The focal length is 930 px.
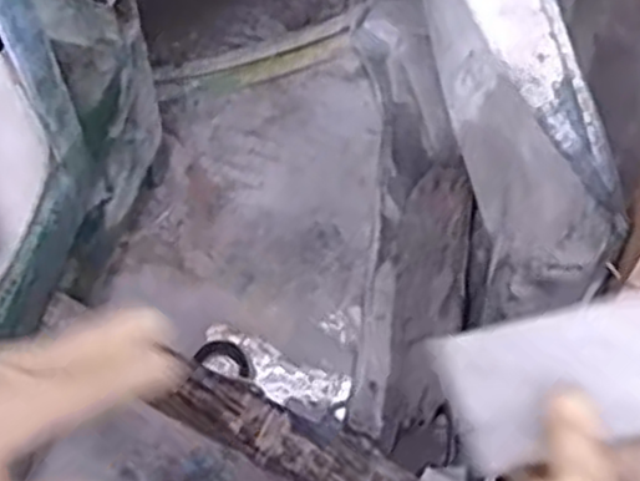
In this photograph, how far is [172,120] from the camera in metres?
1.439

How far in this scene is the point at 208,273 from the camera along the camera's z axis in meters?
1.374

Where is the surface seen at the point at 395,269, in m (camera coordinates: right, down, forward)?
(0.111, 0.042, 1.384)

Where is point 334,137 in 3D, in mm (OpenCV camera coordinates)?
(23, -161, 1452)

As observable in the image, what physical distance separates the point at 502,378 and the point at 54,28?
738 millimetres

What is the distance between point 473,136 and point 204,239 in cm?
46.8

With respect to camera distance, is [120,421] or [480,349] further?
[120,421]

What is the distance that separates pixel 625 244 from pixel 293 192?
2.508ft

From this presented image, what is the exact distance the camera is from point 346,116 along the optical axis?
1461 millimetres

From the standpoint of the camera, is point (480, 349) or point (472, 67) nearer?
point (480, 349)

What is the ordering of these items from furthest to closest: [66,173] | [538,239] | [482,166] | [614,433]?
[482,166] > [66,173] > [538,239] > [614,433]

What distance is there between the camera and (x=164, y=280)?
4.455 ft

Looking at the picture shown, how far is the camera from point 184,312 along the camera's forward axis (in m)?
1.356

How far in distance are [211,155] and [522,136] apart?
616 mm

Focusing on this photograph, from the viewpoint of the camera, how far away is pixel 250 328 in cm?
136.1

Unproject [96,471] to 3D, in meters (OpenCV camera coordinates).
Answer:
(-0.293, 0.301, 1.252)

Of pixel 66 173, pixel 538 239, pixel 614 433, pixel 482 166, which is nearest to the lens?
pixel 614 433

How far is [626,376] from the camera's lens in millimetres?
487

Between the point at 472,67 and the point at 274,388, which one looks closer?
the point at 472,67

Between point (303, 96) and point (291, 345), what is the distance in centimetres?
40.0

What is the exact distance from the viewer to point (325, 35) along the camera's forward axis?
1493mm

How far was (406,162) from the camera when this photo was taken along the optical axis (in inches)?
55.41

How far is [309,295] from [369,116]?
299 millimetres
